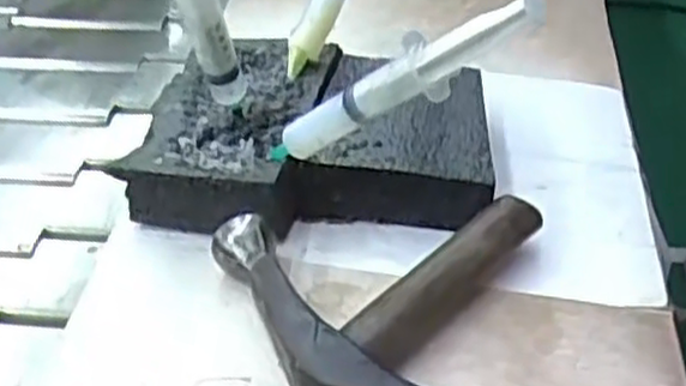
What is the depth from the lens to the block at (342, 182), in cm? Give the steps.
Opposite edges: (97, 167), (492, 167)
True size across the line of sight ≈ 19.6 cm
Size in the image = 492 − 97 = 395 px
Focal length ≈ 880 px
Distance = focal length × true size / size in the image = 880 × 19.6 / 395 = 43.7 cm
